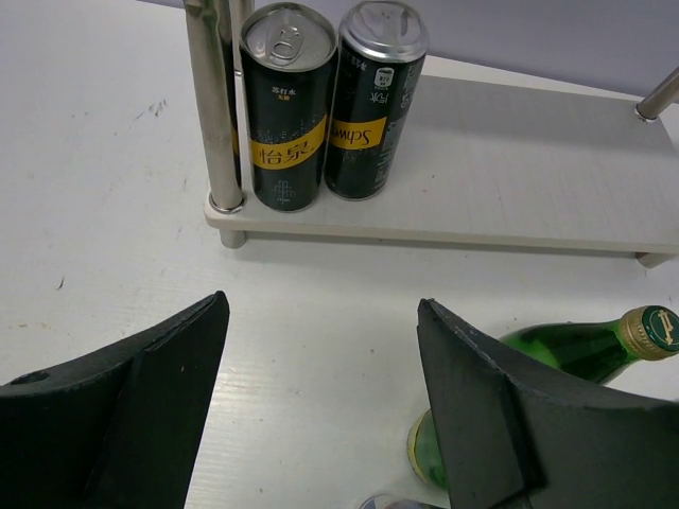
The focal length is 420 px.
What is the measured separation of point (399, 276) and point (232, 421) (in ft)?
0.66

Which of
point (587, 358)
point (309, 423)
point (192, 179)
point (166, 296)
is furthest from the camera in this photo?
point (192, 179)

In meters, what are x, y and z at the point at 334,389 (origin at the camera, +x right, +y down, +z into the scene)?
(-0.003, 0.114, 0.356)

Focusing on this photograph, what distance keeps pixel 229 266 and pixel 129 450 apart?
314 millimetres

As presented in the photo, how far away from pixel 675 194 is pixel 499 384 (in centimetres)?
48.8

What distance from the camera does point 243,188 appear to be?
34.5cm

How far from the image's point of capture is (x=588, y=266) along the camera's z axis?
1.488 ft

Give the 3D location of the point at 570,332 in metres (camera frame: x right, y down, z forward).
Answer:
(0.149, 0.048, 0.264)

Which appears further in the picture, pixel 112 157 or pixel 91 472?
pixel 112 157

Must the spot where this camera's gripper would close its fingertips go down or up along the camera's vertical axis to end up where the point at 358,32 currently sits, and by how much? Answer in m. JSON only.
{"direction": "up", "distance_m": 0.149}

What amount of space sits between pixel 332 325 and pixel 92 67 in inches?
15.64

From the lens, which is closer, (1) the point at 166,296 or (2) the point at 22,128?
(1) the point at 166,296

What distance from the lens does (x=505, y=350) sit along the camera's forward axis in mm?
96

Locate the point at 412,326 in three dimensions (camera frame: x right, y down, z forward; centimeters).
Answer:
(7.0, 6.5, 39.2)

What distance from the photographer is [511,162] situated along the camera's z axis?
1.358ft

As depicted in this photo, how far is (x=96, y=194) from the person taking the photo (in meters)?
0.40

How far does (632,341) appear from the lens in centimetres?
21.7

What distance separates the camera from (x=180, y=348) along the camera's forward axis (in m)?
0.11

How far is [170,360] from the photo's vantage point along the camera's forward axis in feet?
0.33

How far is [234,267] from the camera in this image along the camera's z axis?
1.276 feet

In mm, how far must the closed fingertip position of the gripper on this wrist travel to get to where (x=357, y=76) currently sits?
164

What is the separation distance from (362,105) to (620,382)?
36.5cm

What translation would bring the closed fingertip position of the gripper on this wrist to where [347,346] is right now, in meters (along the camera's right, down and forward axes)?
(0.014, 0.062, 0.224)

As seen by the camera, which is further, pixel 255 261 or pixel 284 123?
pixel 255 261

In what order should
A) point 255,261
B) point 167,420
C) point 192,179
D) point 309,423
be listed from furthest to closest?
point 192,179 → point 255,261 → point 309,423 → point 167,420

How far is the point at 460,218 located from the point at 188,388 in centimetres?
31.2

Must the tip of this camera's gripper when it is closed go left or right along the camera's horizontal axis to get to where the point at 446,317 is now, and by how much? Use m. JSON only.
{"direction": "right", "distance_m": 0.037}
